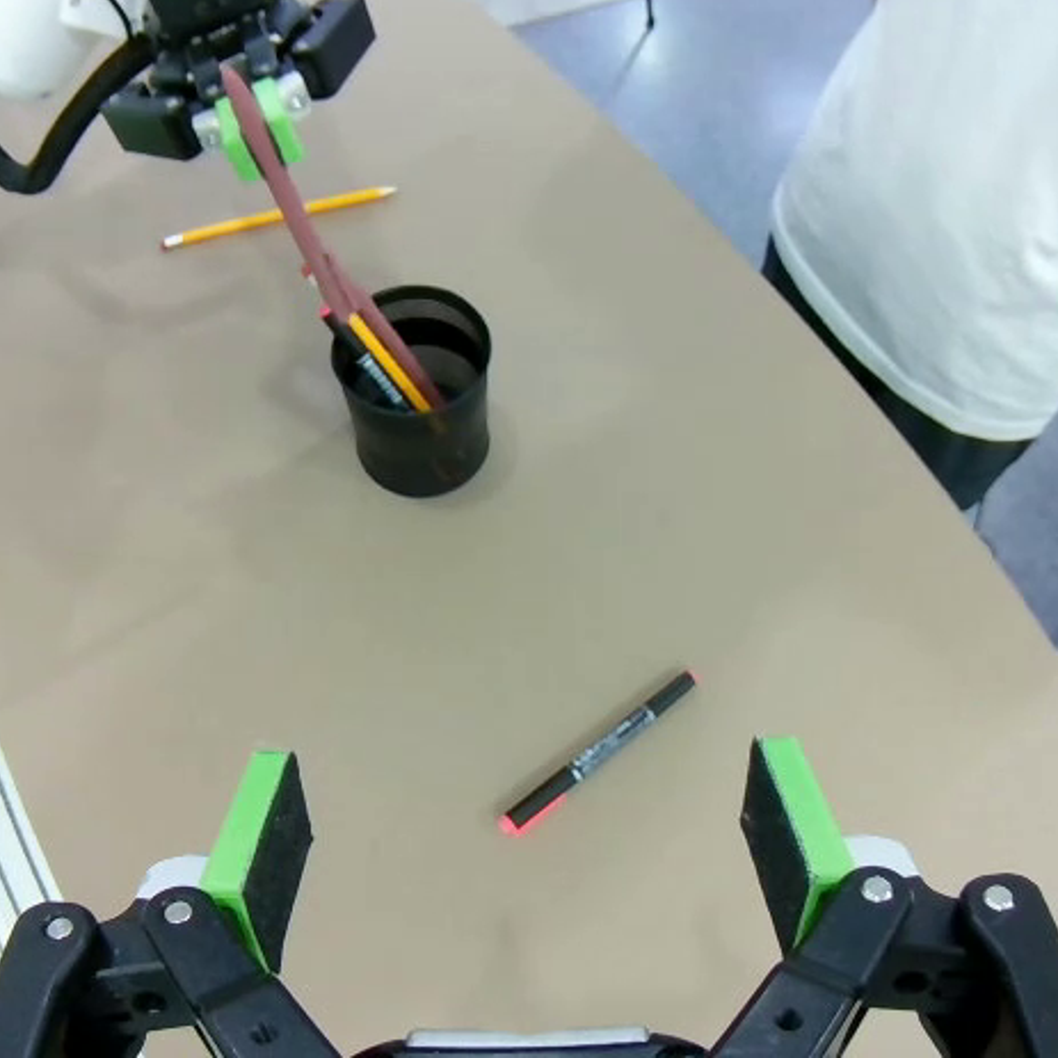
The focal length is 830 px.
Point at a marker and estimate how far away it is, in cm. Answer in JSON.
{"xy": [597, 755], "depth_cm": 42.8}
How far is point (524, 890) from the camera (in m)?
0.408
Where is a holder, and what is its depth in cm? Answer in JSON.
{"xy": [423, 435], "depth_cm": 43.2}
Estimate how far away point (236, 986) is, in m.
0.080
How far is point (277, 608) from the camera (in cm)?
46.3
